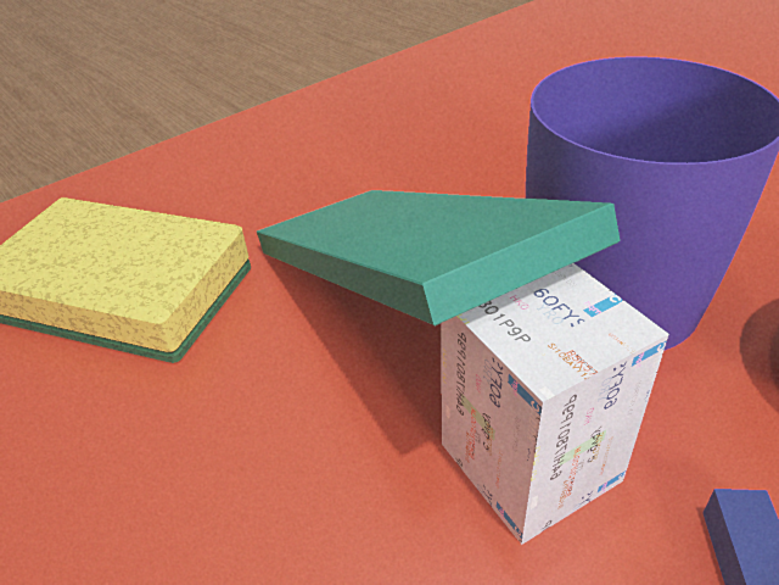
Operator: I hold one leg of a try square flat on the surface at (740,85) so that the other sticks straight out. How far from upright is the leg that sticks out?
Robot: 89 deg
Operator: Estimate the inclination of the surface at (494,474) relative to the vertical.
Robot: 0 deg
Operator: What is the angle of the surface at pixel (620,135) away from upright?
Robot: 2 deg
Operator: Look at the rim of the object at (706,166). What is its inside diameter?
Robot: 9 centimetres
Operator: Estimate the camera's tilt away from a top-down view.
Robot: 49 deg
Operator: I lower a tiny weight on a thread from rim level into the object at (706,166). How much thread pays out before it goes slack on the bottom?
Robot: 9 centimetres
